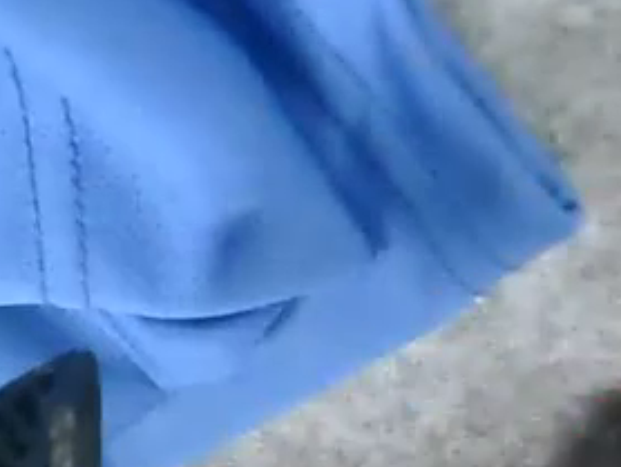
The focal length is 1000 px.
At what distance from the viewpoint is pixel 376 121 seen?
141mm

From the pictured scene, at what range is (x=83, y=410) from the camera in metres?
0.12

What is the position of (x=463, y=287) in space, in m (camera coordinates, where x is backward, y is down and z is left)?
(-0.152, 0.008, -0.022)

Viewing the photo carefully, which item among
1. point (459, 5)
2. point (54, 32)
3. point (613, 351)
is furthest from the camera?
point (613, 351)

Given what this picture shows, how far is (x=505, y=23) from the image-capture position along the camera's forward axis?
0.446ft

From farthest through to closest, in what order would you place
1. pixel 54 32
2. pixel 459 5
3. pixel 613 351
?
pixel 613 351, pixel 459 5, pixel 54 32

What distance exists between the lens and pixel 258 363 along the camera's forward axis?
0.506 ft

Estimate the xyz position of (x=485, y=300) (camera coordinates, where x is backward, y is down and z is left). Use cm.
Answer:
(-16.0, 1.0, -2.7)

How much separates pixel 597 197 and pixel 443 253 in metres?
0.02

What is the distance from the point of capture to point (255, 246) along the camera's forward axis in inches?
5.12

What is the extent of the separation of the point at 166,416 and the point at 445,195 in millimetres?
57

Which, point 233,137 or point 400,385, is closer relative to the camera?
point 233,137

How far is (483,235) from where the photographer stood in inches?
5.81

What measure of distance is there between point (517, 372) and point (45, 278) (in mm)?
78

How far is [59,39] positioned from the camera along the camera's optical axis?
0.11 metres

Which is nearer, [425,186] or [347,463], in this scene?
[425,186]

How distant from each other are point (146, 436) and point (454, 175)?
0.07 m

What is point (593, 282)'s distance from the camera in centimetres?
15.7

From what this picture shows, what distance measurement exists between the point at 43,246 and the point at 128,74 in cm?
2.8

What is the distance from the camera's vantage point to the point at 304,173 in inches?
5.10

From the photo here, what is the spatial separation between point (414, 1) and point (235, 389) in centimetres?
6.5

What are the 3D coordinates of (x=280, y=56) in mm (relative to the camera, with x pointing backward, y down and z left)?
(-136, -24, 4)

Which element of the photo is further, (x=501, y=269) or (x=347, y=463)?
(x=347, y=463)
